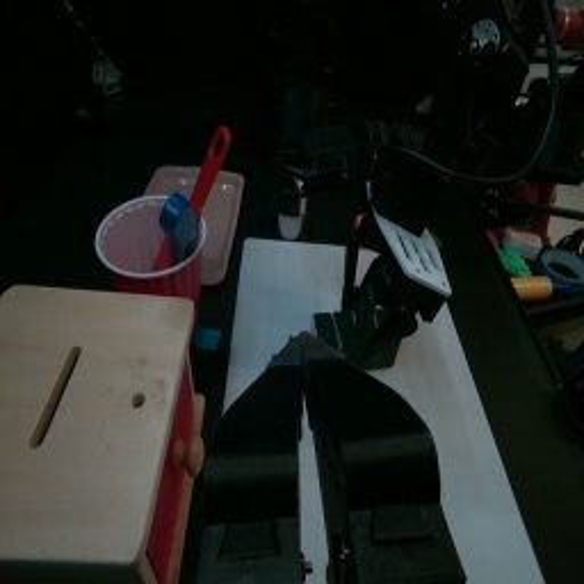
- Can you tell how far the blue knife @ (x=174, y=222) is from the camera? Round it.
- 24 cm
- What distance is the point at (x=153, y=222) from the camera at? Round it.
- 37 cm
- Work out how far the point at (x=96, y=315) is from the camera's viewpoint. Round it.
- 25 cm
